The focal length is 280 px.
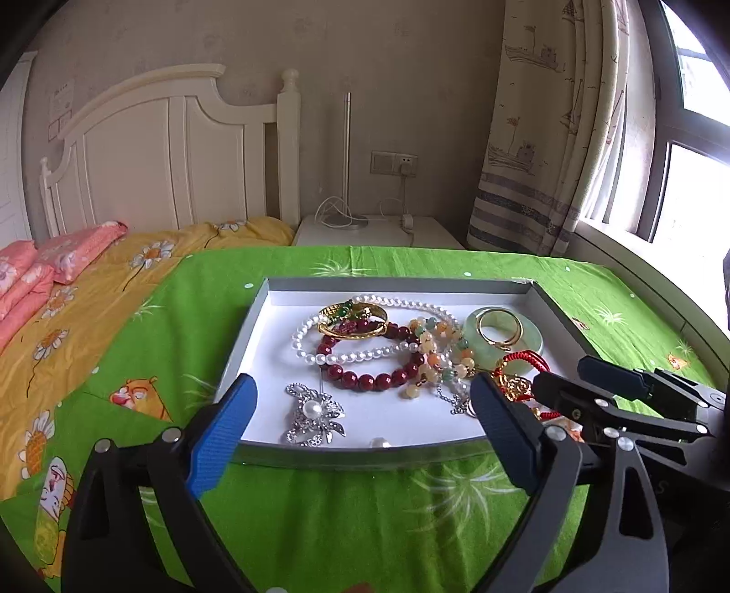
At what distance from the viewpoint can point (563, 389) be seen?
4.39 inches

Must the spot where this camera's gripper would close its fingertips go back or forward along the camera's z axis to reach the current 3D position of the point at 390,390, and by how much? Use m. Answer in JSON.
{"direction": "forward", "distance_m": 0.060}

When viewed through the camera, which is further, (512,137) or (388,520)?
(512,137)

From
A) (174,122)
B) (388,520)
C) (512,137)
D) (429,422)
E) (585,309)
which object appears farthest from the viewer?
(174,122)

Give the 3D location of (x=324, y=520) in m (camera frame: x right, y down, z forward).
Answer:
(-0.021, 0.116, 0.114)

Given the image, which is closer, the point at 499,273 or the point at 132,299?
the point at 499,273

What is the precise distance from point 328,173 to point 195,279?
77.8cm

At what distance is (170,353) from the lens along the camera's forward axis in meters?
0.203

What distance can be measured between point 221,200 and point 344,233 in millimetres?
507

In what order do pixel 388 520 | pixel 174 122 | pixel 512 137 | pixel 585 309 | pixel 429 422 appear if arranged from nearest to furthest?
1. pixel 388 520
2. pixel 429 422
3. pixel 585 309
4. pixel 512 137
5. pixel 174 122

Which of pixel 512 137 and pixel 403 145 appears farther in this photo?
pixel 403 145

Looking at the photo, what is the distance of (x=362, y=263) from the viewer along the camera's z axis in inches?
14.07

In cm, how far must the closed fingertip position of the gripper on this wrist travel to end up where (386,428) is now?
5.9

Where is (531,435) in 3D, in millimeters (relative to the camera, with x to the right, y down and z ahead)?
(49, 39, 64)

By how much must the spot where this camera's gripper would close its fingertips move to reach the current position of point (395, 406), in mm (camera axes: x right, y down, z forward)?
(21, 36, 49)

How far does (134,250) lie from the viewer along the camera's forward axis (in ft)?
2.522

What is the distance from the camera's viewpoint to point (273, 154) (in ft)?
2.843

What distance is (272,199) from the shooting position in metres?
0.955

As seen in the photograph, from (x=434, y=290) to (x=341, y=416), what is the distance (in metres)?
0.161

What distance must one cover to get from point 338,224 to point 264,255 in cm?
56.9

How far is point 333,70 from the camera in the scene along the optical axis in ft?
2.399

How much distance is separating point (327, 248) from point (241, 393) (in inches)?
12.51

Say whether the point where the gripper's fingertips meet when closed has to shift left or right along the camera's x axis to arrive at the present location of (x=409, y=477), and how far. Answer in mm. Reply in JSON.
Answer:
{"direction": "right", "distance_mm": 26}

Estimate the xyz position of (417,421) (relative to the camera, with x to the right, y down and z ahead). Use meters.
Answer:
(0.035, 0.079, 0.169)

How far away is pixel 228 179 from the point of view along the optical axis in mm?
882

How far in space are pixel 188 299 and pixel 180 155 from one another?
35.52 inches

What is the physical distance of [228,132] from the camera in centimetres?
78.4
